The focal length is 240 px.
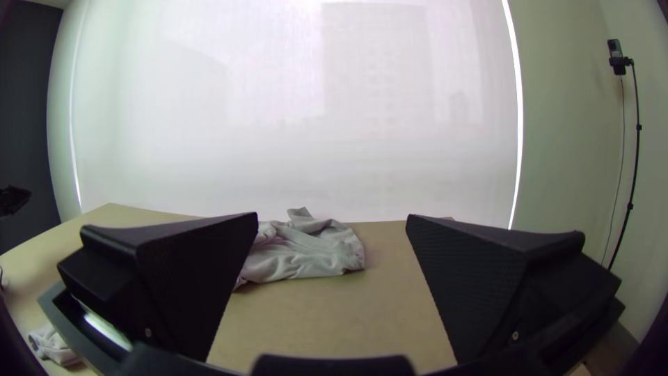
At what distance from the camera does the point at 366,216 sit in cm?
60.2

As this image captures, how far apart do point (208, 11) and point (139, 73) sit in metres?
0.323

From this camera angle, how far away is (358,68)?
1.825 feet

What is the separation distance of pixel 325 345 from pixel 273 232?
0.268 metres

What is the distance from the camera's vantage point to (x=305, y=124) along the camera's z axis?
1.903ft

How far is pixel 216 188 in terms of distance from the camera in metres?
0.611

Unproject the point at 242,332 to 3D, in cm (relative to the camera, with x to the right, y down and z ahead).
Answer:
(-11.1, 21.4, 22.2)

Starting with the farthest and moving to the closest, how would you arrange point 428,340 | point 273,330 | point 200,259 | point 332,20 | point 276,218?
point 276,218
point 332,20
point 273,330
point 428,340
point 200,259

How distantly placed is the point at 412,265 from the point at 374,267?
0.222ft

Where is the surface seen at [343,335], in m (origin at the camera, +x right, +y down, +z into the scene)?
(0.013, 0.209, 0.226)

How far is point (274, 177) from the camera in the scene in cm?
60.0

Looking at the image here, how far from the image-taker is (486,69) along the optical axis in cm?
53.7

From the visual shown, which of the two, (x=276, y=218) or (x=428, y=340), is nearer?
(x=428, y=340)

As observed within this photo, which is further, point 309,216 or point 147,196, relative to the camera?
point 147,196

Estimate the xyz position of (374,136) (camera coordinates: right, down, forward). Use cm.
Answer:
(10.0, -5.4, 57.8)

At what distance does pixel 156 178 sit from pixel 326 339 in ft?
2.301

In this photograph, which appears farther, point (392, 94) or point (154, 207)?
point (154, 207)

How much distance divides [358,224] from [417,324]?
330mm

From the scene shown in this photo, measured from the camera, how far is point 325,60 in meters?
0.556

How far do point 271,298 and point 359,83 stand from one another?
19.40 inches

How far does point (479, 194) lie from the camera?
0.587 meters

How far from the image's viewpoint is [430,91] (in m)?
0.556

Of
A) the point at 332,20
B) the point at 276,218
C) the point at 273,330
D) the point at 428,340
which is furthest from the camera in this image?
the point at 276,218
